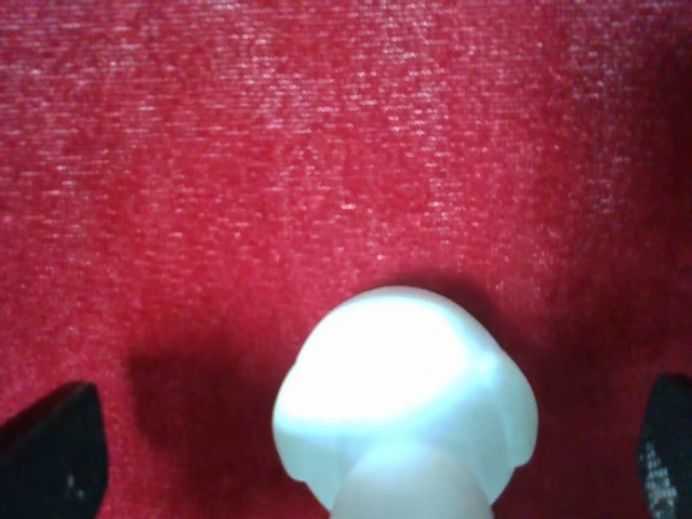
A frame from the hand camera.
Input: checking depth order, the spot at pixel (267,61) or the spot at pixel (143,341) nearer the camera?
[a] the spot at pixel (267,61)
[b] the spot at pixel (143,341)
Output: a
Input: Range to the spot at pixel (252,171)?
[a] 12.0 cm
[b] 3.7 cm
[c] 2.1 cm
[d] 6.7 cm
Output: a
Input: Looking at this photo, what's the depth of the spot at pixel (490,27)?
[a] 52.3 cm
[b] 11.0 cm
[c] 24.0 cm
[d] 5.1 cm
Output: b
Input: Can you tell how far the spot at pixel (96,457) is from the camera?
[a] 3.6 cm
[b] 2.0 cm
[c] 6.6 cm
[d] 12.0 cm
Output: d
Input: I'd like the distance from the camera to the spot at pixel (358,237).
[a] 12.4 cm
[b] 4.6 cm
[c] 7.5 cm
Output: a
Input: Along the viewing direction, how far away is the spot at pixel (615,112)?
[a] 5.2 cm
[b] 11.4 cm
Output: b
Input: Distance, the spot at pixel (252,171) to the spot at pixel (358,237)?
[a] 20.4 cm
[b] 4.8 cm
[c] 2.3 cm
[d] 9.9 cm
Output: c
